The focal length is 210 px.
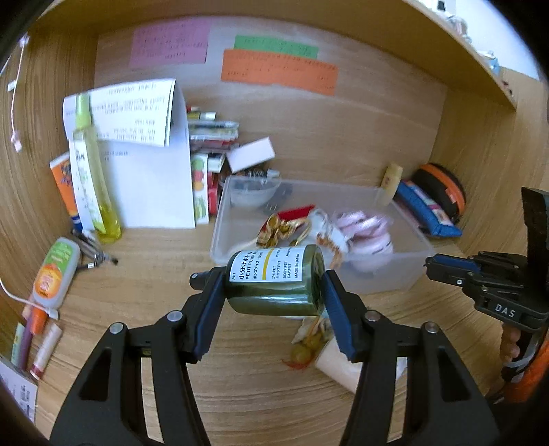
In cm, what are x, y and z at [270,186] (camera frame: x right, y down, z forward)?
(-0.6, -5.2, 30.9)

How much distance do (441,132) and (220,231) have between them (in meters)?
0.562

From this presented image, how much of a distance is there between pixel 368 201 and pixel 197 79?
363 millimetres

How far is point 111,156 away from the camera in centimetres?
21.9

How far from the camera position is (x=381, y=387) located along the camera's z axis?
0.039m

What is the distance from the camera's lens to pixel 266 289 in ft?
0.334

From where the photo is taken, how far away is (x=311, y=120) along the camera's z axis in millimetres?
362

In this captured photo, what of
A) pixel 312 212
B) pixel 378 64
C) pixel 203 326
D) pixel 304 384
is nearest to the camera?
pixel 203 326

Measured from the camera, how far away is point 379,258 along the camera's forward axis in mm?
192

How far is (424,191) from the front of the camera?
0.392 metres

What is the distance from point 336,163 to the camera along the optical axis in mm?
421

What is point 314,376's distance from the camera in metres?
0.155

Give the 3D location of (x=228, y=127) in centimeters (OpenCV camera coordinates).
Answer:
(-6.8, -13.9, 28.5)

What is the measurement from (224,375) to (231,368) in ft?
0.034

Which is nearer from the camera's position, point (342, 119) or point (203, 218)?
point (203, 218)

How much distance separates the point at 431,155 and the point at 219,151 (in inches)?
20.63

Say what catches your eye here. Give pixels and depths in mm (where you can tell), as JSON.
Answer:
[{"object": "clear plastic bin", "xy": [391, 285]}, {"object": "white label", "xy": [267, 266], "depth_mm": 108}]

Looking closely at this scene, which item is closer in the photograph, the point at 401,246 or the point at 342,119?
the point at 401,246
